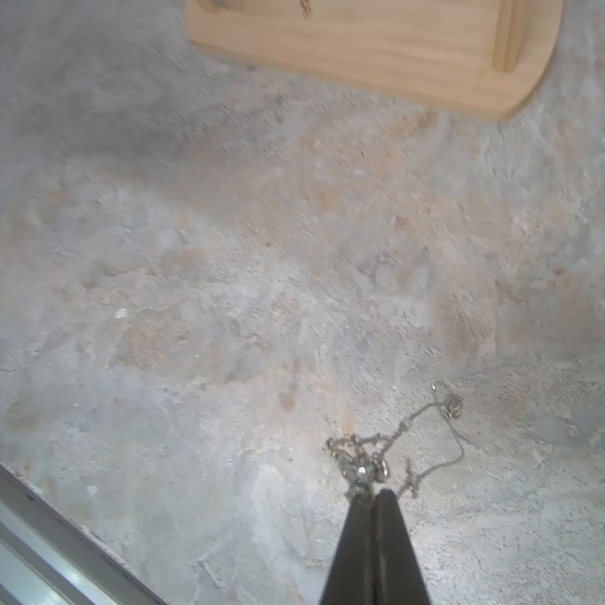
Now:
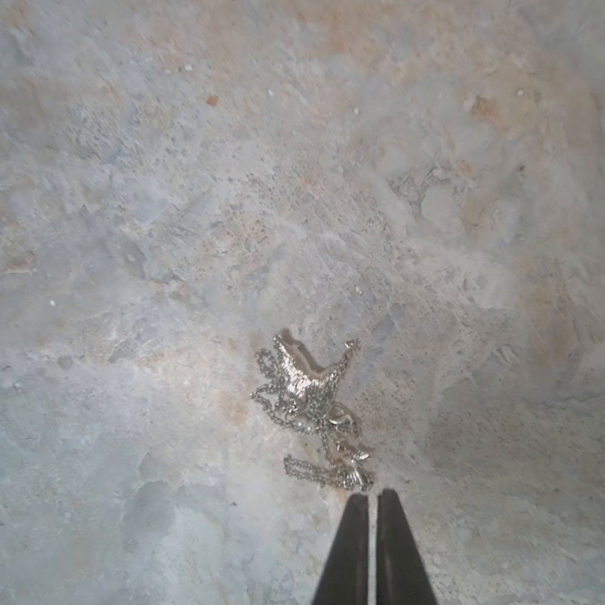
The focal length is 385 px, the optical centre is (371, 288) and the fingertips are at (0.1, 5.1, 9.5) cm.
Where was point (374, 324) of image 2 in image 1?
[357, 344]
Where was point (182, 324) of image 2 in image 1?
[259, 358]
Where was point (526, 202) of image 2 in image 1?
[431, 265]
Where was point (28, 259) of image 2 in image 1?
[186, 335]
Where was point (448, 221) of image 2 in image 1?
[390, 282]
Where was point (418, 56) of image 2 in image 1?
[365, 204]
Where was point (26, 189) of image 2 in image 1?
[185, 301]
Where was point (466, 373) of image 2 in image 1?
[412, 365]
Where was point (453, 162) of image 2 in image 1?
[388, 251]
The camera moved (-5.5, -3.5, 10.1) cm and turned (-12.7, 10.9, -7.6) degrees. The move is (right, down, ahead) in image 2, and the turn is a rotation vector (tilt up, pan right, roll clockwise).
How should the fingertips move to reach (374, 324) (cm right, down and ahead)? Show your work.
Same point in image 1: (357, 344)
Lens distortion: small
Without the rotation = (357, 344) rotated by (12.7, -10.9, 7.6) degrees = (281, 251)
Shift in x = 281 - 374 = -93 px
Pixels from centre = 281 - 371 = -90 px
Depth = (focal length * move right - pixels from centre * move ahead) / shift = (385 * (-5.5) - (-90) * 10.1) / (-93) = (-2117.5 - (-909)) / (-93) = -1208.5 / (-93) = 13.0 cm
Right of the camera = (x - centre x) * depth / focal length = (374 - 371) * 13.0 / 385 = 0.1 cm
Down from the camera = (y - centre y) * depth / focal length = (324 - 288) * 13.0 / 385 = 1.2 cm
Offset = (right, down, depth) - fingertips = (0.1, 1.2, 13.0) - (0.1, 5.1, 9.5) = (0.0, -3.9, 3.5) cm
Between the fingers? no
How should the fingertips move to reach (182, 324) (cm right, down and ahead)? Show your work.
Same point in image 1: (259, 358)
Lens distortion: small
Without the rotation = (259, 358) rotated by (12.7, -10.9, 7.6) degrees = (172, 252)
Shift in y = 252 - 324 = -72 px
Pixels from centre = 252 - 288 = -36 px
Depth = (focal length * move down - pixels from centre * move ahead) / shift = (385 * (-3.5) - (-36) * 10.1) / (-72) = (-1347.5 - (-363.6)) / (-72) = -983.9 / (-72) = 13.7 cm
Right of the camera = (x - centre x) * depth / focal length = (182 - 371) * 13.7 / 385 = -6.7 cm
Down from the camera = (y - centre y) * depth / focal length = (324 - 288) * 13.7 / 385 = 1.3 cm
Offset = (right, down, depth) - fingertips = (-6.7, 1.3, 13.7) - (0.1, 5.1, 9.5) = (-6.8, -3.8, 4.2) cm
Between the fingers? no
